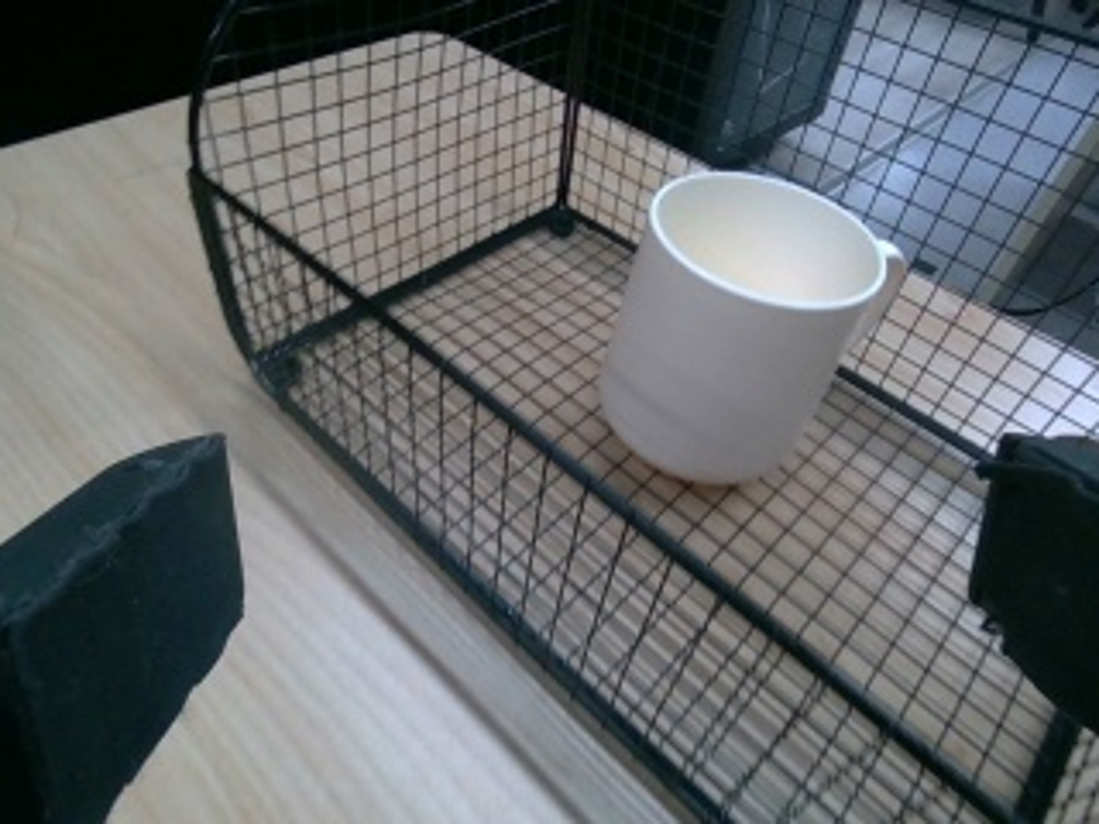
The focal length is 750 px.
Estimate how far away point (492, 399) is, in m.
0.19
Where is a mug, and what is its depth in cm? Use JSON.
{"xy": [733, 324], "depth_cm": 23.4}
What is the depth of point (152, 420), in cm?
30.8
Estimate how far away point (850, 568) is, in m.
0.28
